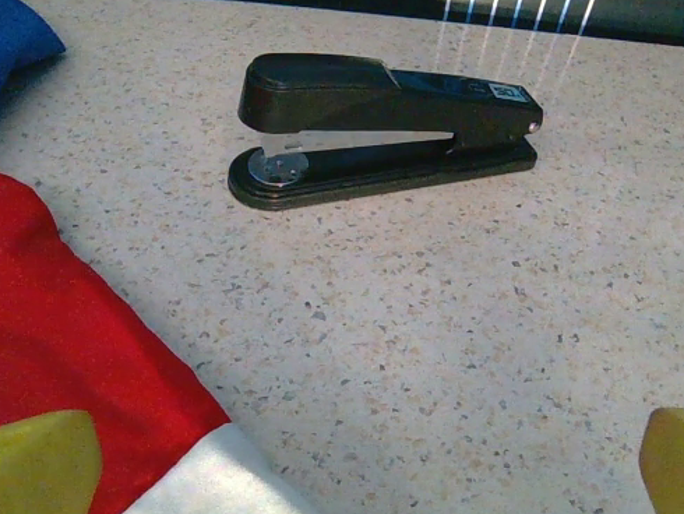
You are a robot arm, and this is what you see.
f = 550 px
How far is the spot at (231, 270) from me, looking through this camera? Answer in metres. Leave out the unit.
0.227
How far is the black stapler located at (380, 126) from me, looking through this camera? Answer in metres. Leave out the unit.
0.242
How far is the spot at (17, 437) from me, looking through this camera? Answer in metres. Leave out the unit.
0.084
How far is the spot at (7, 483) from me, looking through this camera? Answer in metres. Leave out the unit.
0.076
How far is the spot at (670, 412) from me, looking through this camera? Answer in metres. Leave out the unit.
0.086
